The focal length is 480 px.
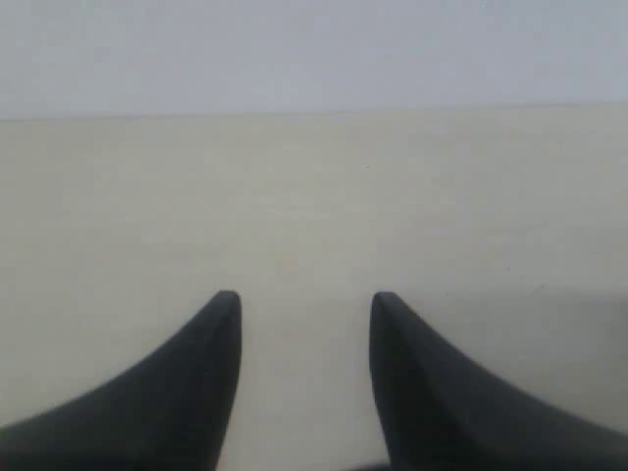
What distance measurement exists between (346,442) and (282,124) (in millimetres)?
464

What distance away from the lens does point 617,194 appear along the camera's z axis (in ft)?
1.63

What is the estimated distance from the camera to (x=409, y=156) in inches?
22.76

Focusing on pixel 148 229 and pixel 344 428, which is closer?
pixel 344 428

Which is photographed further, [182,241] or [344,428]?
[182,241]

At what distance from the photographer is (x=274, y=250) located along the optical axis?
0.43 metres

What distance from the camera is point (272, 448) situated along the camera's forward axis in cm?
28.0

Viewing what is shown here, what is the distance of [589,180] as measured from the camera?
52.2 cm

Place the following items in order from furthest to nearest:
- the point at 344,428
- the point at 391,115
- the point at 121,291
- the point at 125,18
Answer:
the point at 391,115, the point at 125,18, the point at 121,291, the point at 344,428

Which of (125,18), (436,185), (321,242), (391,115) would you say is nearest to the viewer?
(321,242)

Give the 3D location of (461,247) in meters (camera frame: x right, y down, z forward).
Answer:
(0.133, 0.030, 0.431)

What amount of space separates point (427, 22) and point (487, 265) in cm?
34.5

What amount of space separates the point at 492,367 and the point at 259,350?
158 mm

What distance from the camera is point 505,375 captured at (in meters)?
0.32

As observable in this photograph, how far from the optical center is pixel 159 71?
2.065 ft

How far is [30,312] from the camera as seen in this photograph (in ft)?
1.23

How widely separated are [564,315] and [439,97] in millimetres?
397

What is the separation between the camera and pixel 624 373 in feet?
1.04

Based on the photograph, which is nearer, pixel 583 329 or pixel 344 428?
pixel 344 428

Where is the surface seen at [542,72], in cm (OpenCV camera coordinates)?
(31.2, -19.2, 66.3)

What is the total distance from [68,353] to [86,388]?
37mm

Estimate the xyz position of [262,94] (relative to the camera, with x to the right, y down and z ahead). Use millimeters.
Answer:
(-68, -163, 661)

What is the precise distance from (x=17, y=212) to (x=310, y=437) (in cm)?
38.7
